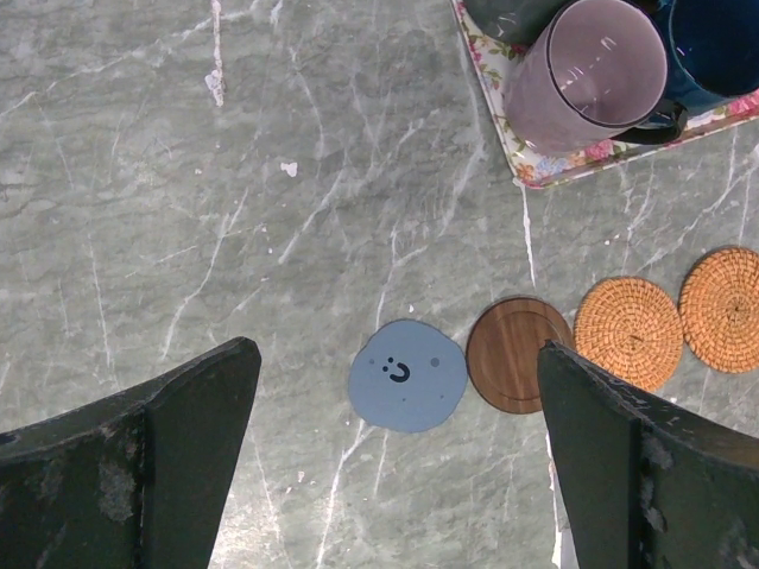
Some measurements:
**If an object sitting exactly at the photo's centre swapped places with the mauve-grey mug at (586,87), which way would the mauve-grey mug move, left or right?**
left

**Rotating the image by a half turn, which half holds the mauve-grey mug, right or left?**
left

